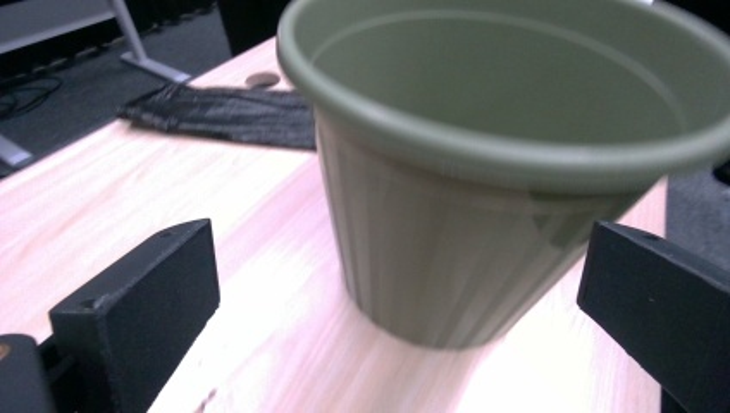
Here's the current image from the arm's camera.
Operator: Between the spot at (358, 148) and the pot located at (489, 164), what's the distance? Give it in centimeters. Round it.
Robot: 6
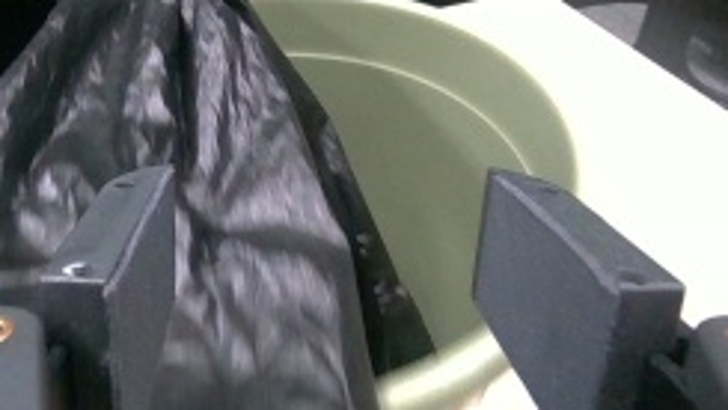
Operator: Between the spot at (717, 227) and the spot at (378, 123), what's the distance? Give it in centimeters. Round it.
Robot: 27
